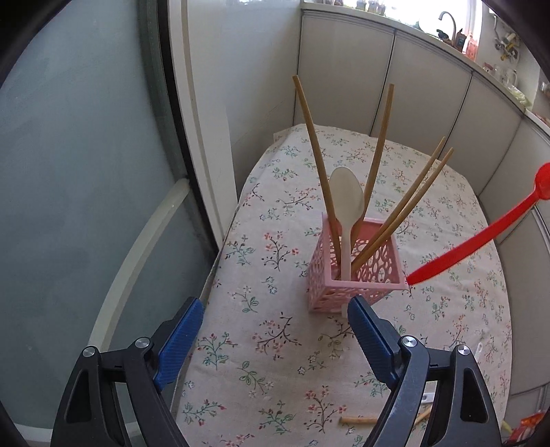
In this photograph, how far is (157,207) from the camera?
0.17m

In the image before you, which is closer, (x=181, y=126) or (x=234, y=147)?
(x=181, y=126)

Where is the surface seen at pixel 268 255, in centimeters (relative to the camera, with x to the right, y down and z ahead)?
(-1.1, 1.9, 28.7)

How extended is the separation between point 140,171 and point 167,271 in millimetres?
105

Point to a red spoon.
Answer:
(481, 237)

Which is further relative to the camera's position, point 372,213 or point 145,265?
point 372,213

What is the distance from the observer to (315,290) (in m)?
0.22

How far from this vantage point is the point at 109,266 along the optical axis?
0.396ft

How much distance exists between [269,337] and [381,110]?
1.04 metres

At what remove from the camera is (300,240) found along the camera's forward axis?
0.30 metres

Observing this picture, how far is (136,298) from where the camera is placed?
149mm

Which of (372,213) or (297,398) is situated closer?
(297,398)

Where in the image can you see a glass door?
(86, 172)

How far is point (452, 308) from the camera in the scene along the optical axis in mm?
246

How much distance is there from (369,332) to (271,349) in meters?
0.17

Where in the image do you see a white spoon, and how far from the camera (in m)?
(347,206), 0.181 m

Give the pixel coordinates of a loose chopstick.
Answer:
(359, 420)

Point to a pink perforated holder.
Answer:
[361,273]

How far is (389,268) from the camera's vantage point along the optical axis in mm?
188

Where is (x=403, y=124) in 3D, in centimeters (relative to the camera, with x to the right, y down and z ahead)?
(61.5, -56.6, 77.2)

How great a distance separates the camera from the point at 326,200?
0.599ft

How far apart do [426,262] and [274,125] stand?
0.73 meters

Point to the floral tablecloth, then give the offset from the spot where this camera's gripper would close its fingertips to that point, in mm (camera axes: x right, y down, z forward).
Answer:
(275, 344), offset (-1, 83, 94)
